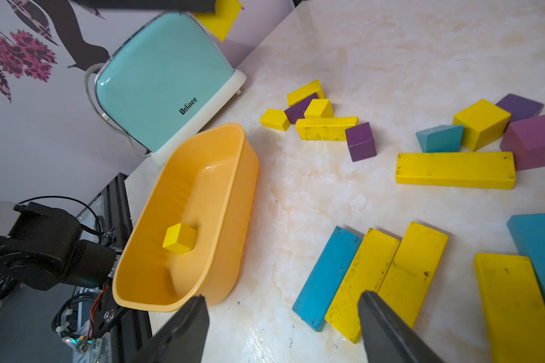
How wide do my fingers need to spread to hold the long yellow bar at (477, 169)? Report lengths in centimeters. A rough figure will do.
Around 3 cm across.

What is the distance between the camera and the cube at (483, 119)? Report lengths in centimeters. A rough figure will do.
About 20 cm.

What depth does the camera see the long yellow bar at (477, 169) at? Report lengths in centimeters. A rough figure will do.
It's about 19 cm away.

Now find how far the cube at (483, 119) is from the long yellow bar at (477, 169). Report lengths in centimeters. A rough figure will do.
Approximately 5 cm.

